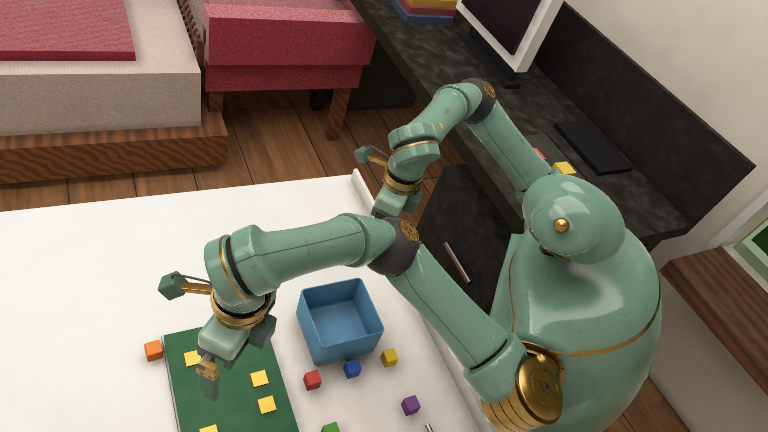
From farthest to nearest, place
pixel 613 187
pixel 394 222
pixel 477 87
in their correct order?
pixel 613 187
pixel 477 87
pixel 394 222

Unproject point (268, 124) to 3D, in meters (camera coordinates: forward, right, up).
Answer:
(2.652, -0.591, 0.468)

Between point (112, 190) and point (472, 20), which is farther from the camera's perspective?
point (112, 190)

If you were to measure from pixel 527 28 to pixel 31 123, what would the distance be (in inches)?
70.36

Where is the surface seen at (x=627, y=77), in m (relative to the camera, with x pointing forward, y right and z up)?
(1.745, 0.819, 0.466)

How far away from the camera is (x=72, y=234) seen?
1038 mm

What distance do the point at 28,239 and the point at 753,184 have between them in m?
2.060

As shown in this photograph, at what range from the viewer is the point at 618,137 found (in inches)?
71.14

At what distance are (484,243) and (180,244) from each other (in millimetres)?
945

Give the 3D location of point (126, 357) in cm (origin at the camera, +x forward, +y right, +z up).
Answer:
(90.3, -44.8, -24.6)

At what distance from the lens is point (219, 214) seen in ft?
3.835

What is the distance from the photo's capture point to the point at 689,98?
6.168 feet

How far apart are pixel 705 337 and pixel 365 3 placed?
1.835 m

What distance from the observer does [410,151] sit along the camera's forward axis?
2.699ft

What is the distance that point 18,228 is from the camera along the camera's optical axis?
101.7cm

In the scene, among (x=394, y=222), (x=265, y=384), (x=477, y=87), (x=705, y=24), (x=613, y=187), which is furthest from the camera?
(x=705, y=24)

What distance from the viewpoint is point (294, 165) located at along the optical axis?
98.26 inches

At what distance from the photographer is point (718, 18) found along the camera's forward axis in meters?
1.757

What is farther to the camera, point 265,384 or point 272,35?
point 272,35

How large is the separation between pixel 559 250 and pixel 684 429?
1762mm

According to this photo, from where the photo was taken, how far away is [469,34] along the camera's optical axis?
2073 mm

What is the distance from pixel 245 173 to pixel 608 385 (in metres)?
1.889
